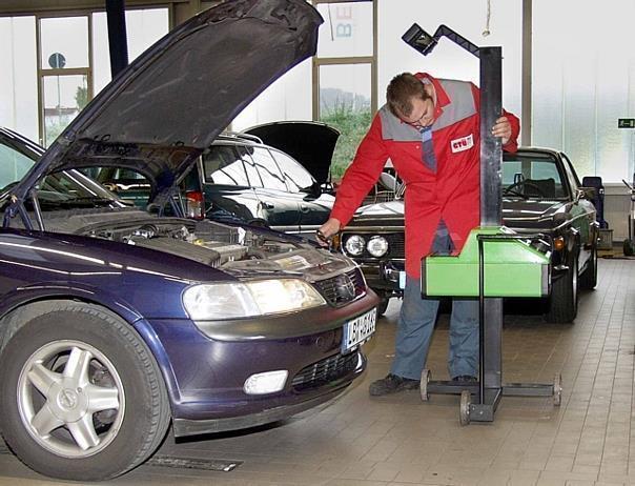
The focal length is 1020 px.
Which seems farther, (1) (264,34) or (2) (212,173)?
(2) (212,173)

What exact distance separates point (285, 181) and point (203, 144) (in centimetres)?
590

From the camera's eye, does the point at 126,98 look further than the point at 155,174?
No

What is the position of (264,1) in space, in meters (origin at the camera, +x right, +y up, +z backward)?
(-0.25, 1.12, -4.76)

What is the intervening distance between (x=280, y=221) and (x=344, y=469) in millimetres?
6816

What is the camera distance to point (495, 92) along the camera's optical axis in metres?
5.46

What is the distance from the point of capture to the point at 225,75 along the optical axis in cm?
537

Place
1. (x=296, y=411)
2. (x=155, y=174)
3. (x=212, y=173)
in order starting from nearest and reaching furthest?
1. (x=296, y=411)
2. (x=155, y=174)
3. (x=212, y=173)

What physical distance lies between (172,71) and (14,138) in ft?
4.74

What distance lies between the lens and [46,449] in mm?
4352

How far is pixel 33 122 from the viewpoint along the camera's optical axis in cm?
2284

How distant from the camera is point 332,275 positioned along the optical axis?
15.9ft

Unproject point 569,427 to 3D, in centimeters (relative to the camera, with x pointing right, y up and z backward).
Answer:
(130, -95, -526)

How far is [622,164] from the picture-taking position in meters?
19.4

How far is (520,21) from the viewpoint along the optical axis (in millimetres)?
19625

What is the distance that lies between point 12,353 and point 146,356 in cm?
63

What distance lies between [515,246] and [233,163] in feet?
20.5

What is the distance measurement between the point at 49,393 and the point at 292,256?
4.39 ft

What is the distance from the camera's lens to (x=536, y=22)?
770 inches

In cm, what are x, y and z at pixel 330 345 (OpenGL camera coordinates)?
(6, -46, -456)

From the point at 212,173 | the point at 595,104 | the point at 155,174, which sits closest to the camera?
the point at 155,174

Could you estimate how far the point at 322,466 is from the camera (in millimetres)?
4613

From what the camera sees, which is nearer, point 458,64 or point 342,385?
point 342,385
